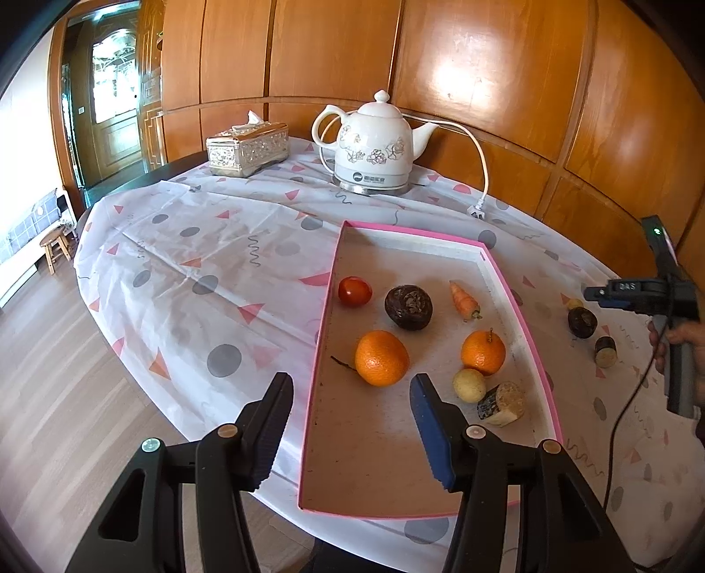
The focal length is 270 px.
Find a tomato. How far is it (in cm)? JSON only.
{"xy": [355, 291], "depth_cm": 24.3}
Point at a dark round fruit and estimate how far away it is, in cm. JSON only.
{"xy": [409, 307], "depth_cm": 23.1}
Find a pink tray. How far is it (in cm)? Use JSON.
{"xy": [441, 240], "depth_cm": 32.5}
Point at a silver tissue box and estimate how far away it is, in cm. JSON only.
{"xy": [247, 150], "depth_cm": 46.7}
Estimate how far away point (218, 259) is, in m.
0.295
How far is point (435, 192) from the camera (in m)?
0.508
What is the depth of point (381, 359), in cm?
17.9
